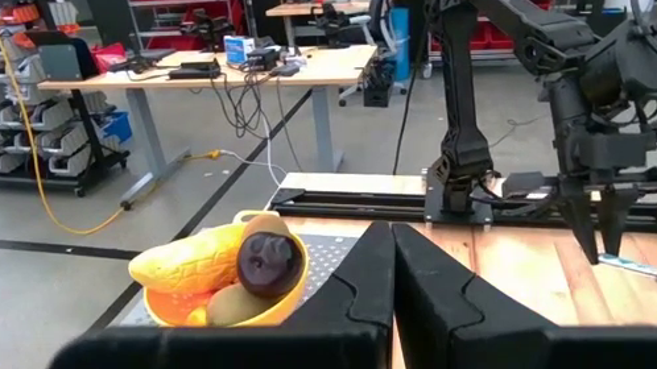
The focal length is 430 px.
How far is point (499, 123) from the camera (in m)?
3.39
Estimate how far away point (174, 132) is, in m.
3.59
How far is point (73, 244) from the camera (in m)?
2.30
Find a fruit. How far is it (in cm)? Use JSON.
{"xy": [268, 253], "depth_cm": 35.9}
